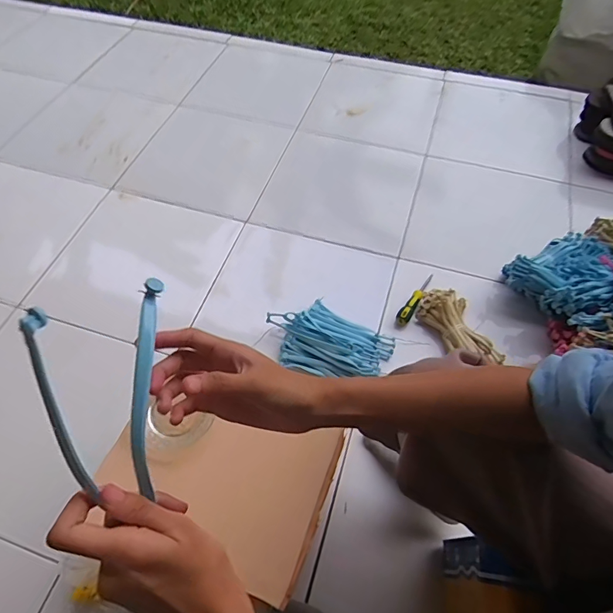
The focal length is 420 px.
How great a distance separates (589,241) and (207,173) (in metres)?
1.160

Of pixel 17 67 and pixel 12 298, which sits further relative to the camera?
pixel 17 67

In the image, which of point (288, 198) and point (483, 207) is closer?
point (483, 207)

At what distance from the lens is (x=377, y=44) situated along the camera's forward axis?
1.874m

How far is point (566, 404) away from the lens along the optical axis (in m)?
0.317

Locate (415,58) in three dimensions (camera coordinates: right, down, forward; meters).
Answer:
(0.505, -1.154, 1.961)

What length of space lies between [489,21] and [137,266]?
6.621 feet

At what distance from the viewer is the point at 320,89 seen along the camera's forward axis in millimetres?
1479

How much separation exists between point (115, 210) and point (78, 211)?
0.189 m

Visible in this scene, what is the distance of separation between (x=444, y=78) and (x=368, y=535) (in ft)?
4.374

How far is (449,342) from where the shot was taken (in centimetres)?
86.0

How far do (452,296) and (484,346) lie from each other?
0.128 metres

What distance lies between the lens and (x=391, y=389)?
343 mm

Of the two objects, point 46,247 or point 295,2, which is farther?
point 295,2

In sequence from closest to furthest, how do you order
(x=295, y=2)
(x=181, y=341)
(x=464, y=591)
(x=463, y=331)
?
(x=181, y=341) < (x=464, y=591) < (x=463, y=331) < (x=295, y=2)

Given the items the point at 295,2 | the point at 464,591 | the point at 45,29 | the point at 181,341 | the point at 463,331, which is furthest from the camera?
the point at 295,2

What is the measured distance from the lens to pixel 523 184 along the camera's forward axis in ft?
3.925

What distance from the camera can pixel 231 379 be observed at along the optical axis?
289 mm

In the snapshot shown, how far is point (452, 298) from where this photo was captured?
91.4 cm

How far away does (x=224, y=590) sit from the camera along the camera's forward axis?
0.885 ft

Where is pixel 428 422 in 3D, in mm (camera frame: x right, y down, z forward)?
(101, 97, 351)

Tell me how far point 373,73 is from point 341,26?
0.651 m

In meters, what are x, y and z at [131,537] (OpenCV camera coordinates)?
(-0.104, 0.137, 0.251)
